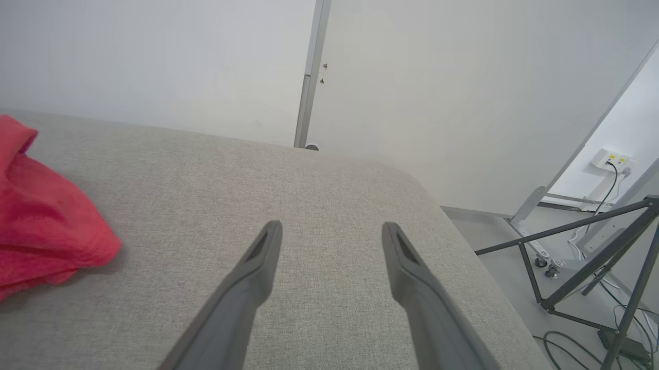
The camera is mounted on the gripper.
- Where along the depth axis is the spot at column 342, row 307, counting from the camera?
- 22.1 centimeters.
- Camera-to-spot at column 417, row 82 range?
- 72.5 centimeters.
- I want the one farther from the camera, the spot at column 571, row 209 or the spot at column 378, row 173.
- The spot at column 571, row 209.
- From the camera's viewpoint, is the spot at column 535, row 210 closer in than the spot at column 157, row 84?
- No.
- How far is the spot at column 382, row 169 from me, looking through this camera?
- 49.5 centimeters.
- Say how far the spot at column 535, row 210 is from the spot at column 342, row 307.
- 153.8 centimeters.
